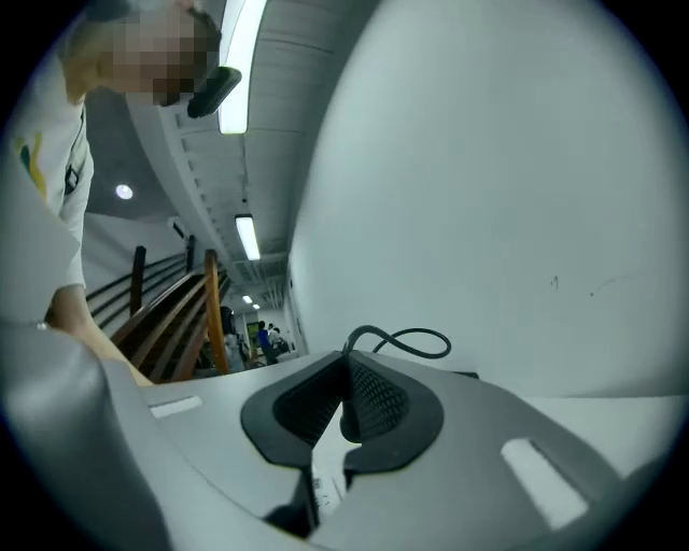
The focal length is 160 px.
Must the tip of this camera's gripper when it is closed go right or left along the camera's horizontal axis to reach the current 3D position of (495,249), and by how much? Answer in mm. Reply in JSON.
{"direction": "right", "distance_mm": 277}

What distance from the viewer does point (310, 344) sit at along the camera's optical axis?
2079 millimetres

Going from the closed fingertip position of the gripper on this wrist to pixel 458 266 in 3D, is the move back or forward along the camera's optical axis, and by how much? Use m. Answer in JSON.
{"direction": "forward", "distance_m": 0.200}

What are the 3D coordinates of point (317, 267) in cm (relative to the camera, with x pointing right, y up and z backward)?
(-23.5, 3.0, -127.7)

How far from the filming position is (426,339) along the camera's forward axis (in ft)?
1.30

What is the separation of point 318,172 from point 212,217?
1885 millimetres

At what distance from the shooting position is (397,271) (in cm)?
47.8

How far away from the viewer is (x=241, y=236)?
1.94m

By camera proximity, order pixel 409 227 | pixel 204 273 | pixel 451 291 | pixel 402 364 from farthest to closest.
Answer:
pixel 204 273 → pixel 409 227 → pixel 451 291 → pixel 402 364

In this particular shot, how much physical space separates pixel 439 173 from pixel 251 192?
6.767 feet

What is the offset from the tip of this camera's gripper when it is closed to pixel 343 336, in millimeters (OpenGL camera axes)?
(-8, -340, -830)

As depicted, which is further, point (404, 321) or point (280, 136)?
point (280, 136)

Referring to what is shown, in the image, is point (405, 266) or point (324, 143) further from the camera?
point (324, 143)

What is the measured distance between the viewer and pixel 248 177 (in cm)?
146.1

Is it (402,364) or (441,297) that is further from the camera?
(441,297)

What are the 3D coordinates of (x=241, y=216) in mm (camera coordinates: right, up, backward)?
(-1204, 625, -1626)

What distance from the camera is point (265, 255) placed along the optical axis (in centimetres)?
301.7

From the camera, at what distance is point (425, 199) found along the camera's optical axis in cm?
35.3

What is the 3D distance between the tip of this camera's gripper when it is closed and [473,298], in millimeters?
319

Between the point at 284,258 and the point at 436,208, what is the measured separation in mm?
3400

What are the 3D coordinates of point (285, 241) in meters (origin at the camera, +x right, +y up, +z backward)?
(-1.198, 0.584, -3.065)

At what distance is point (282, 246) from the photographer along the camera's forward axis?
10.478ft

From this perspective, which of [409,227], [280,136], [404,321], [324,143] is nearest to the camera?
[409,227]

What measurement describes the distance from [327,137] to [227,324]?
3.67m

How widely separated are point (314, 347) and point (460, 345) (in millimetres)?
1796

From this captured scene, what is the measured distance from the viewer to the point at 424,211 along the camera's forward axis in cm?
36.2

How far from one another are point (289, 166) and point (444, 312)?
1.91 m
